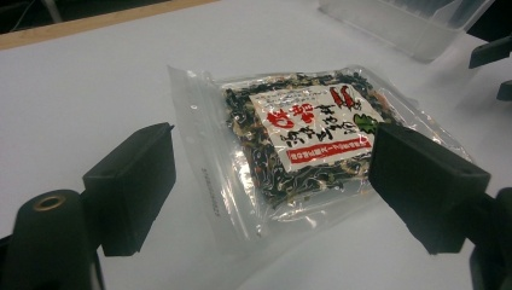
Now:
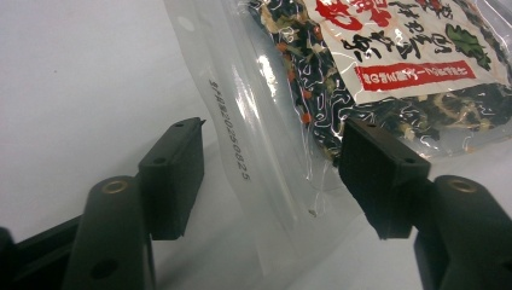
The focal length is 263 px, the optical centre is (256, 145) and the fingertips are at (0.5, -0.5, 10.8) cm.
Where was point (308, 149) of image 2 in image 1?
[257, 201]
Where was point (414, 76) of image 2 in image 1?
[326, 151]
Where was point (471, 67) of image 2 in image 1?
[368, 140]
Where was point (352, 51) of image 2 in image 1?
[285, 141]
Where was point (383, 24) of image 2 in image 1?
[308, 121]
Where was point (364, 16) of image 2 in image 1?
[297, 118]
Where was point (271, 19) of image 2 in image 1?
[239, 129]
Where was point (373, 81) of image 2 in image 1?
[298, 157]
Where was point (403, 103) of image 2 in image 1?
[317, 168]
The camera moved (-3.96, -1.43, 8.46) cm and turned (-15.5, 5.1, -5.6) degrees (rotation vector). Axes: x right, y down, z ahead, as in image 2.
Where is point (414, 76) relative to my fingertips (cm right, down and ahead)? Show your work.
In image 1: (326, 151)
Lens distortion: small
With the camera's turn undone = (326, 151) rotated by (15.5, -5.1, 5.6) degrees = (306, 85)
Parallax in x = 306 - 414 = -108 px
Pixels from centre = 306 - 256 = 50 px
Depth = (focal length × move right - pixels from centre × move ahead) / parallax = (263 × (-3.96) - 50 × 8.46) / (-108) = (-1041.48 - 423) / (-108) = -1464.48 / (-108) = 13.6 cm
Right of the camera = (x - centre x) × depth / focal length = (414 - 256) × 13.6 / 263 = 8.2 cm
Down from the camera = (y - centre y) × depth / focal length = (76 - 145) × 13.6 / 263 = -3.6 cm
Offset = (right, down, depth) - fingertips = (8.2, -3.6, 13.6) - (0.5, -0.5, 10.8) = (7.7, -3.1, 2.8) cm
Between the fingers? no
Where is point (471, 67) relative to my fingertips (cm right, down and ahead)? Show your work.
In image 1: (368, 140)
Lens distortion: small
With the camera's turn undone = (368, 140) rotated by (15.5, -5.1, 5.6) degrees = (348, 78)
Parallax in x = 348 - 471 = -123 px
Pixels from centre = 348 - 256 = 92 px
Depth = (focal length × move right - pixels from centre × move ahead) / parallax = (263 × (-3.96) - 92 × 8.46) / (-123) = (-1041.48 - 778.32) / (-123) = -1819.8 / (-123) = 14.8 cm
Right of the camera ≈ 12.3 cm
Down from the camera ≈ -4.4 cm
Offset = (right, down, depth) - fingertips = (12.3, -4.4, 14.8) - (0.5, -0.5, 10.8) = (11.8, -3.9, 4.0) cm
Between the fingers? no
